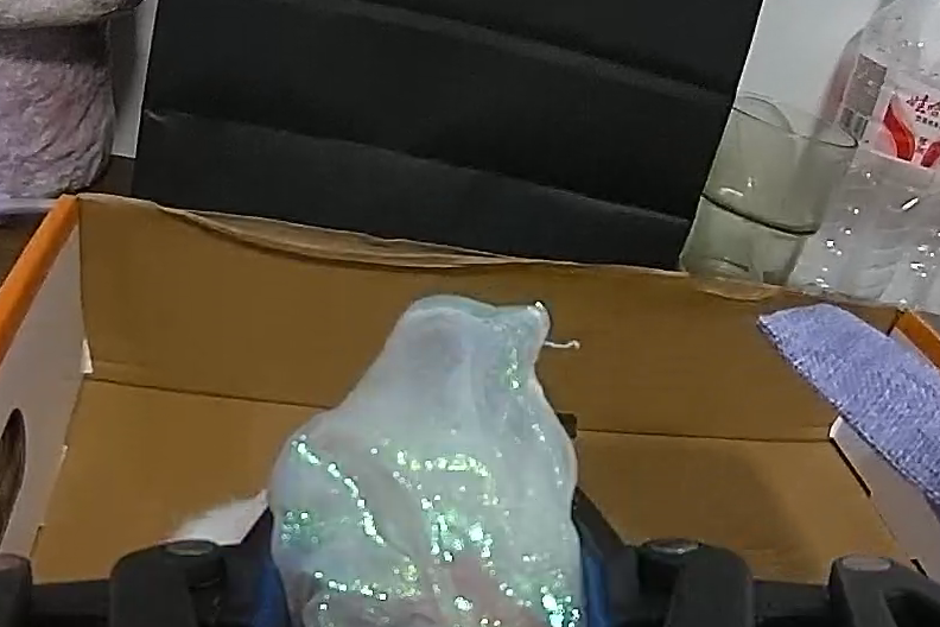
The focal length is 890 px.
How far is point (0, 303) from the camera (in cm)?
20.4
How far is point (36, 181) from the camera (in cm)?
40.1
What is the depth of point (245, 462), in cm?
28.2
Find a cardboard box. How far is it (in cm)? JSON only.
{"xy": [50, 302], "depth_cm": 24.3}
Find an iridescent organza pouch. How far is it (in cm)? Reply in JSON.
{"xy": [430, 515], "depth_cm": 11.5}
